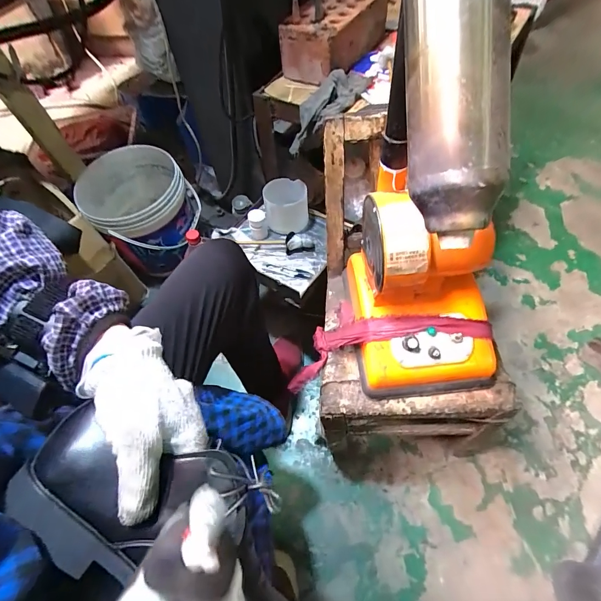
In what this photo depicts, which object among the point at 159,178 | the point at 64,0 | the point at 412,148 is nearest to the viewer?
the point at 412,148

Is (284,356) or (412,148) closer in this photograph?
(412,148)

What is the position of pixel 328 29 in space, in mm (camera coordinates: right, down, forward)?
(42, -413, 539)

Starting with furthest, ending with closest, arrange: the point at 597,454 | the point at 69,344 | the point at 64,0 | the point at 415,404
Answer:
the point at 64,0, the point at 597,454, the point at 415,404, the point at 69,344

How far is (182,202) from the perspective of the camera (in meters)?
0.870

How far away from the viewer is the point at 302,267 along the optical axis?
0.693m

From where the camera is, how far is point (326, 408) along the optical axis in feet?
1.724

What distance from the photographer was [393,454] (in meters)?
0.752

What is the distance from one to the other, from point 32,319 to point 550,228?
121.3 cm

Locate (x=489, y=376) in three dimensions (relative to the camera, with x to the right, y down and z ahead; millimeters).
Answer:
(269, 109, 503)

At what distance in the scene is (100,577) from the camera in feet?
0.767

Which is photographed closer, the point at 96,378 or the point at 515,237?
the point at 96,378

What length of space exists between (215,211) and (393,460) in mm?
850

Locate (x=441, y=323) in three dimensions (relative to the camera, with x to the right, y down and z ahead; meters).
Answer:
(0.193, 0.032, 0.486)

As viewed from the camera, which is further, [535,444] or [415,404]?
[535,444]

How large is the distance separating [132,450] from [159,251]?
2.516 feet

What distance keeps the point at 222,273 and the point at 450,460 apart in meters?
0.609

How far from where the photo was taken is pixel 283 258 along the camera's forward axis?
27.93 inches

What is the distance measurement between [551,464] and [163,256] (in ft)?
3.316

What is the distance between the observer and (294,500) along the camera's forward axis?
70.7 cm

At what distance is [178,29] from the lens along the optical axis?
63.7 cm

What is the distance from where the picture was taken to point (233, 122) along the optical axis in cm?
77.4

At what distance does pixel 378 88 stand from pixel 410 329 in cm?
41.4
